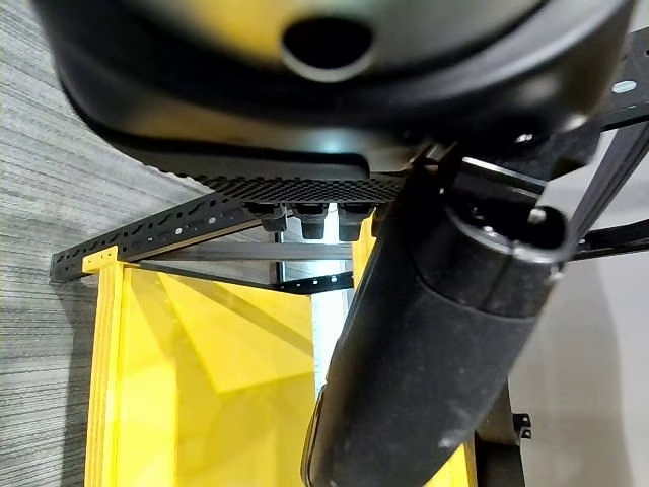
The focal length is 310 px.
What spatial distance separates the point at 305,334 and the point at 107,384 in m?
0.436

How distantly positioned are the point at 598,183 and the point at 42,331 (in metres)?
0.760

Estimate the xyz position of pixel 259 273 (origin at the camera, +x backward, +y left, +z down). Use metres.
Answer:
(-0.876, 0.215, 0.047)

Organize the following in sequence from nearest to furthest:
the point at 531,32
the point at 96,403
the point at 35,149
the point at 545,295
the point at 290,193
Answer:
the point at 531,32, the point at 545,295, the point at 290,193, the point at 96,403, the point at 35,149

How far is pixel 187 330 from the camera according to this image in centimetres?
47.4

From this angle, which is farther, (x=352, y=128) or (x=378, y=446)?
(x=378, y=446)

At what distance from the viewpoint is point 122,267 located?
0.422 m

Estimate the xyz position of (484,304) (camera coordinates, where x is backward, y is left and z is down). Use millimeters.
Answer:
(-68, -34, 11)

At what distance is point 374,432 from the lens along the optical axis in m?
0.091

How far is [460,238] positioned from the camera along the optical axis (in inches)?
2.47

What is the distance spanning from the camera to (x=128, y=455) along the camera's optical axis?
1.248 feet

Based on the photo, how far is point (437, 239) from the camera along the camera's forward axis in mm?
66

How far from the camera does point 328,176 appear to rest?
0.066m

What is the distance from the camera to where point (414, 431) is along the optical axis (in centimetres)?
8.8

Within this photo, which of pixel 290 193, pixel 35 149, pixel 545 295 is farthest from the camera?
pixel 35 149

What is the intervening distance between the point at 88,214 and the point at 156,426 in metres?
0.389

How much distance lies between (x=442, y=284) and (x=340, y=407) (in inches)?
2.07

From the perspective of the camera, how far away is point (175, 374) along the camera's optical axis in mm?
446

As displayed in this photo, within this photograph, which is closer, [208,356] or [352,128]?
[352,128]

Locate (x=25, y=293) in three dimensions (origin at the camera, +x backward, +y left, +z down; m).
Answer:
(-0.457, 0.460, 0.055)

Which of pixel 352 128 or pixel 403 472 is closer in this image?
pixel 352 128

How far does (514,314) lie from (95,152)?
0.739 meters

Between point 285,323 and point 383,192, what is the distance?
0.646m
